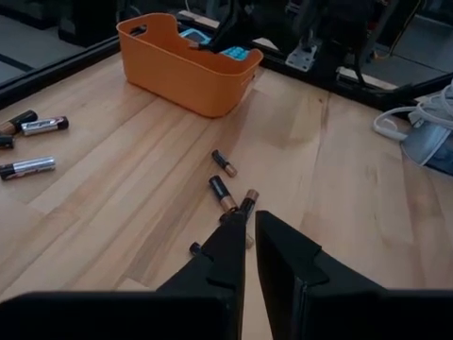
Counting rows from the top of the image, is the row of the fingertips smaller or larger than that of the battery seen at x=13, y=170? larger
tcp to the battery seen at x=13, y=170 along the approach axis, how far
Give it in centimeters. 18.2
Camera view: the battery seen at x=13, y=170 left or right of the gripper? left
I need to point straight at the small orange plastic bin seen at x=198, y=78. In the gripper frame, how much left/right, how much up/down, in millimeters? 38 to the left / 33 up
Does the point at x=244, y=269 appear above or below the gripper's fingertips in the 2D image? below
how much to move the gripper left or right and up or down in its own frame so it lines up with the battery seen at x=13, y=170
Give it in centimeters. 21.1 to the left / 4.4 down
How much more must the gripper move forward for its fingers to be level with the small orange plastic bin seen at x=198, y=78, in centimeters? 33.7
